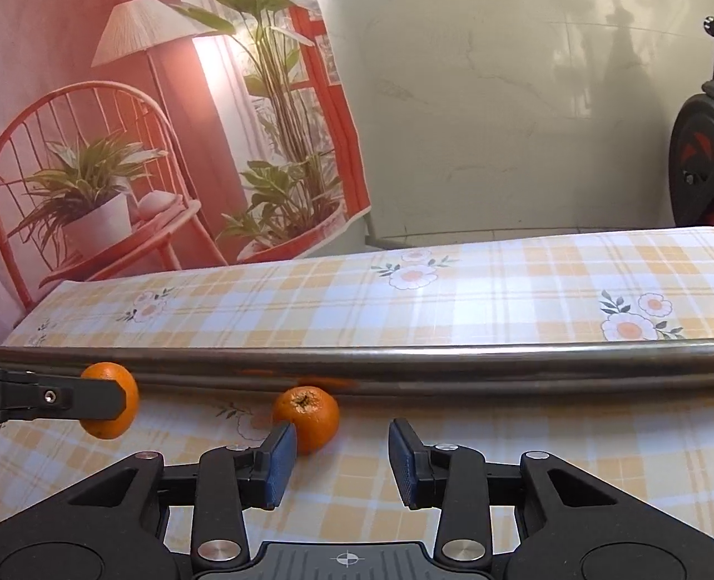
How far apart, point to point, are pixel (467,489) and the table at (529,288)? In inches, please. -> 9.6 in
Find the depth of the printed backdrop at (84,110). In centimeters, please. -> 60.3 cm
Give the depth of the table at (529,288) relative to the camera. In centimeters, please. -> 28.7 cm
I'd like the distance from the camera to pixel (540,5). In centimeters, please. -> 90.3 cm
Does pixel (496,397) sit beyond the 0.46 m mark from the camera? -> No
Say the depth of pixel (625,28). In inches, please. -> 33.7 in
